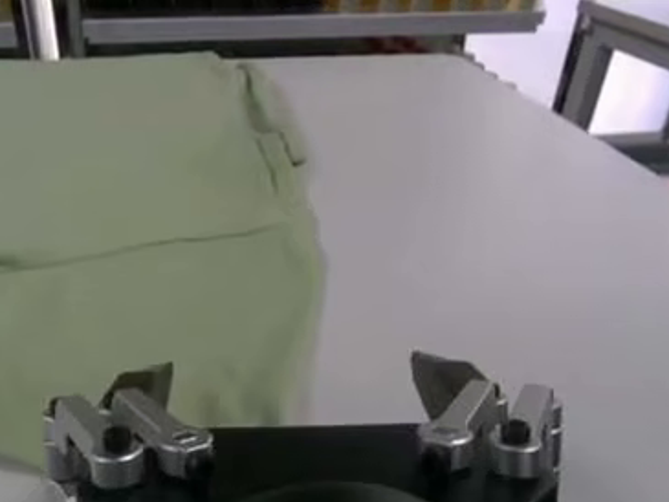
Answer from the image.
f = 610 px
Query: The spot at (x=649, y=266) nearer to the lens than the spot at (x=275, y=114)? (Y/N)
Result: Y
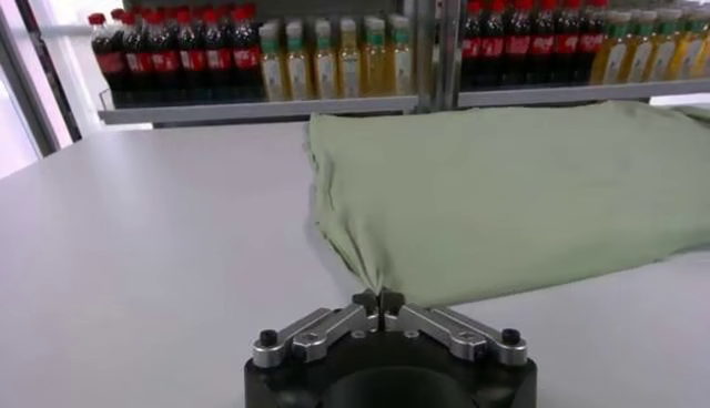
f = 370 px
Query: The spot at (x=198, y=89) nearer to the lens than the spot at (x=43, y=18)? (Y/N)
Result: Y
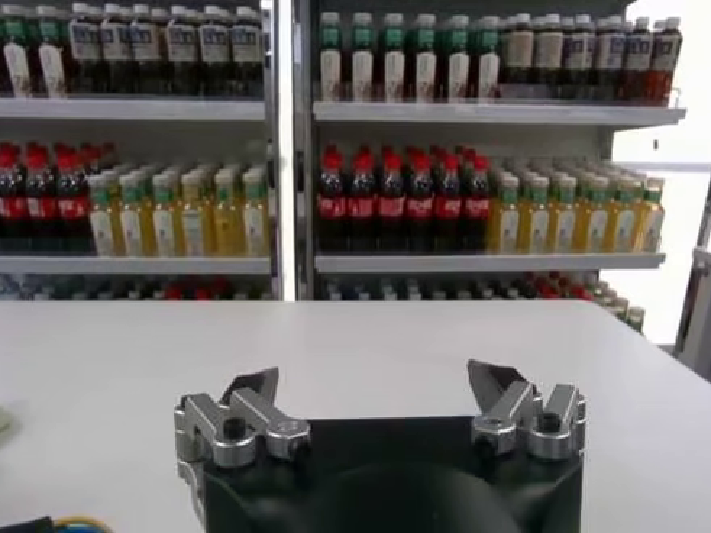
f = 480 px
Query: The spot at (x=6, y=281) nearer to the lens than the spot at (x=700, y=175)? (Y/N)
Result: Y
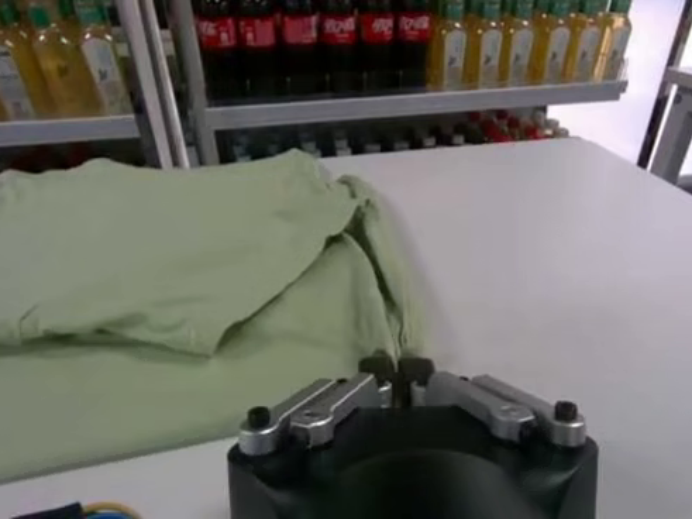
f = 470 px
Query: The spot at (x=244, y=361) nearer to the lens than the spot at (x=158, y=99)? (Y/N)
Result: Y
